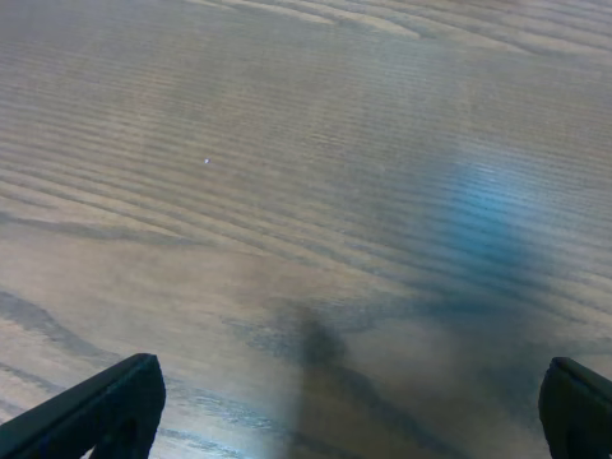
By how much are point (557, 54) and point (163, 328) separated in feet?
0.956

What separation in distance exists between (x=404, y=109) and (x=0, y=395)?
252 mm

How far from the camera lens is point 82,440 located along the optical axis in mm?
73

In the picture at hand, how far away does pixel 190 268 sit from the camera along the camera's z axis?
8.52 inches

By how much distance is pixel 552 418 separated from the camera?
0.085 m

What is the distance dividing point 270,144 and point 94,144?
0.349 feet

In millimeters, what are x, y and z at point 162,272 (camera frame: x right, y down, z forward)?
(-72, 22, 217)

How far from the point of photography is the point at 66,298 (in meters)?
0.216

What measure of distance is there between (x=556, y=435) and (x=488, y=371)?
100 mm

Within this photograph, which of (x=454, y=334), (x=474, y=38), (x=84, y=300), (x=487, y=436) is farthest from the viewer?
(x=474, y=38)

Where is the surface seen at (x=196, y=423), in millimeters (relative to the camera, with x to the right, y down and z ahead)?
(-46, 84, 183)

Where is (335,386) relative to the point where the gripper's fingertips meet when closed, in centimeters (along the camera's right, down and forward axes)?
(0.5, 3.6, 8.8)

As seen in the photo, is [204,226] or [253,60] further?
[253,60]

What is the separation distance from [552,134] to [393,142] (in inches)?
3.73

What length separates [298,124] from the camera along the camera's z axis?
25.2 cm

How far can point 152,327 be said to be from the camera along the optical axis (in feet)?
0.671

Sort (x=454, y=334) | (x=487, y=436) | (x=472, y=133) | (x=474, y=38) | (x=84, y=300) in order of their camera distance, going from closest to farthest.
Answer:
(x=487, y=436)
(x=454, y=334)
(x=84, y=300)
(x=472, y=133)
(x=474, y=38)

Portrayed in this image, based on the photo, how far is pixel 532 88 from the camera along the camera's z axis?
9.73 inches

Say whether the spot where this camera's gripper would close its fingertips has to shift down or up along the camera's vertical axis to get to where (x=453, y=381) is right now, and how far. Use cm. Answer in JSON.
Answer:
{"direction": "down", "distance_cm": 3.4}

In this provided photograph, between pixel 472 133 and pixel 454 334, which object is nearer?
pixel 454 334

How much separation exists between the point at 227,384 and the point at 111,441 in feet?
0.350

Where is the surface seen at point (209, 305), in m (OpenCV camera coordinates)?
(-0.046, 0.037, 0.206)

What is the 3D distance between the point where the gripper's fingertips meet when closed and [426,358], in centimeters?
10.2

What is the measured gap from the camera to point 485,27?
27.6cm

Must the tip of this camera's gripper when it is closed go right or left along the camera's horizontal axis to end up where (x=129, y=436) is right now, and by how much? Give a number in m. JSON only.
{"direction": "left", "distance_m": 0.045}

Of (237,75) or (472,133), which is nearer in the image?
(472,133)

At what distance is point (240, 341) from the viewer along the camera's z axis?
19.7 centimetres
